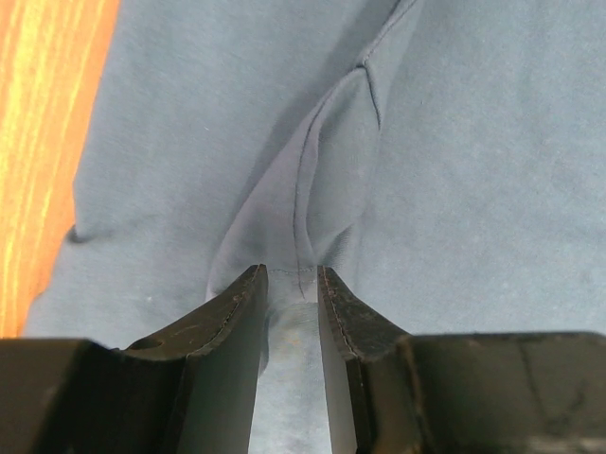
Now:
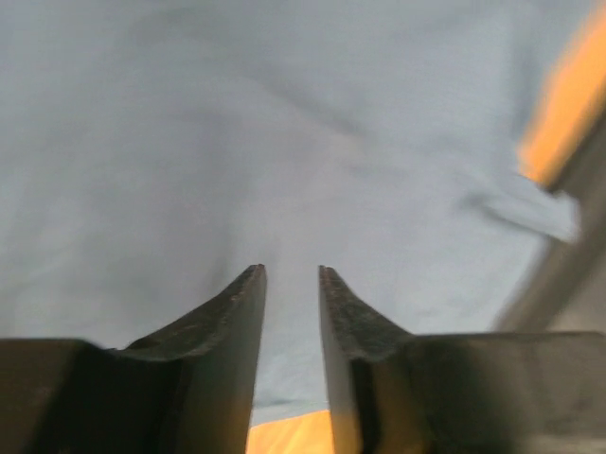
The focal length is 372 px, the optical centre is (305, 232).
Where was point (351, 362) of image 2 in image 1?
on the gripper
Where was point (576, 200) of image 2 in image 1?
out of view
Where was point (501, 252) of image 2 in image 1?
out of view
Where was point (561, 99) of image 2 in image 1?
out of view
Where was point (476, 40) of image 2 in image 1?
out of view
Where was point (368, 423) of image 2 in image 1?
on the gripper
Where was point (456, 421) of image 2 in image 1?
on the gripper
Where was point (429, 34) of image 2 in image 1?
out of view
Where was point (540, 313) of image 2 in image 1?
out of view
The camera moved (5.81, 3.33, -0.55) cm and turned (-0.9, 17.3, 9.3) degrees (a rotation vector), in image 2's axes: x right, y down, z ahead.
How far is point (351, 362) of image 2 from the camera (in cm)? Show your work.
Same point in image 1: it moves with the camera, so can't triangulate
Estimated depth ≈ 4.5 cm
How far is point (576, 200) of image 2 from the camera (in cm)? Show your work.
Same point in image 1: out of view, so can't triangulate
Estimated depth ≈ 30.2 cm
